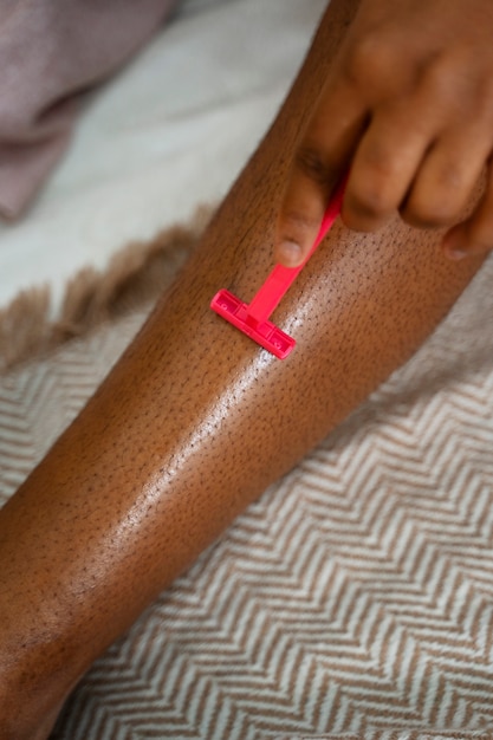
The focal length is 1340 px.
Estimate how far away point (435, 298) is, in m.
0.628
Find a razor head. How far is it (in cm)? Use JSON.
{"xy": [252, 324], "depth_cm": 57.9}
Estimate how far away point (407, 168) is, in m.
0.426
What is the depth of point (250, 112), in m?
0.772
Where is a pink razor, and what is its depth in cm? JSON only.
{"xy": [272, 296], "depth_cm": 56.3}
